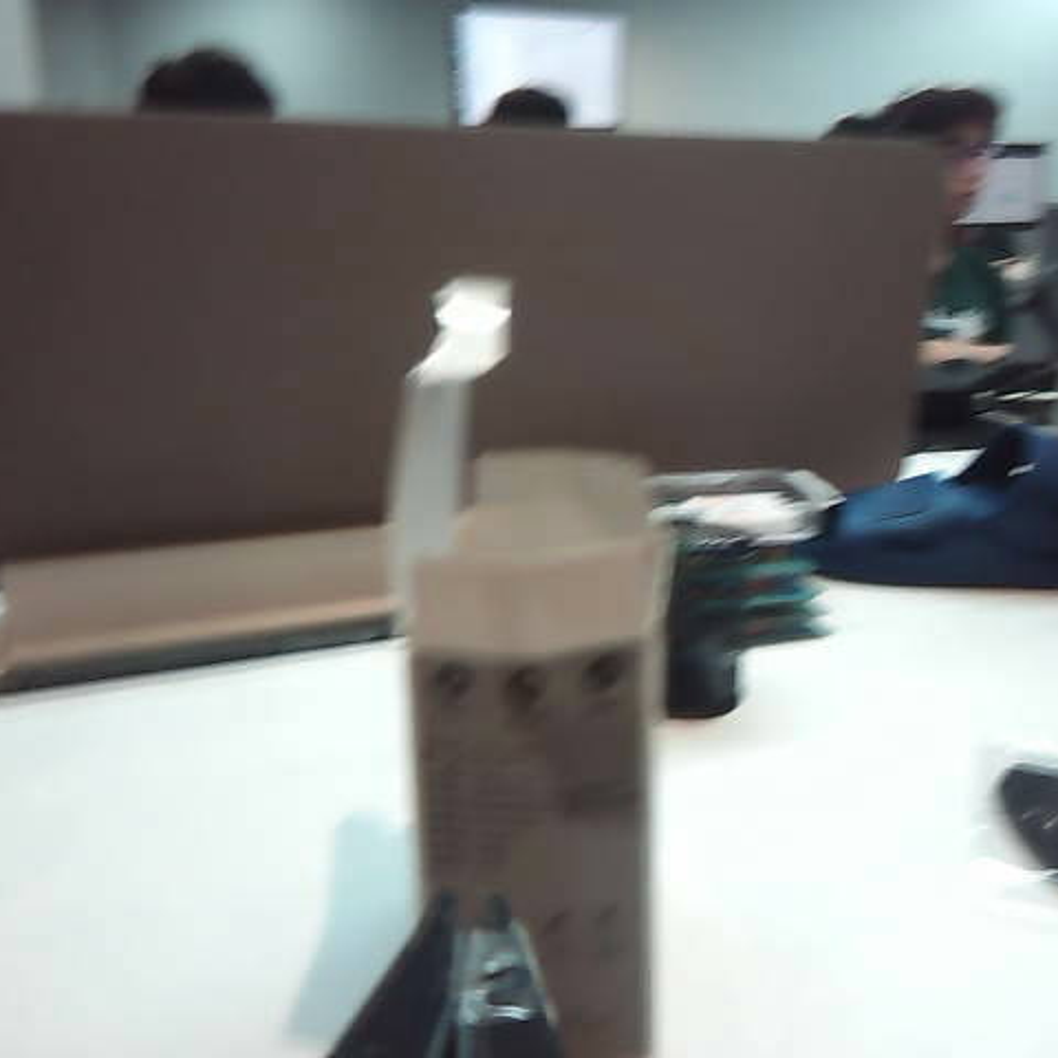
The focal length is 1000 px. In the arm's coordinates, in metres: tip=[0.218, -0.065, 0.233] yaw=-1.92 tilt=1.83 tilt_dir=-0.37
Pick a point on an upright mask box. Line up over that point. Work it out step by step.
Upright mask box: pixel (530, 750)
Where the gripper would land: below the picture
Gap right in the picture ~ -0.006 m
Gap up in the picture ~ 0.197 m
Picture right, in the arm's axes = (cos(yaw), sin(yaw)) = (cos(-1.92), sin(-1.92)) = (-0.342, -0.940)
Picture up, in the arm's axes = (-sin(yaw), cos(yaw)) = (0.940, -0.342)
Move = gap right * picture right + gap up * picture up = -0.006 * (-0.342, -0.940) + 0.197 * (0.940, -0.342) = (0.187, -0.062) m
Target = tip + move = (0.218, -0.065) + (0.187, -0.062) = (0.405, -0.127) m
Distance to move = sqrt(0.187**2 + (-0.062)**2) = 0.197 m
Lined up already (within 0.02 m)? 0.197 >= 0.02, so no
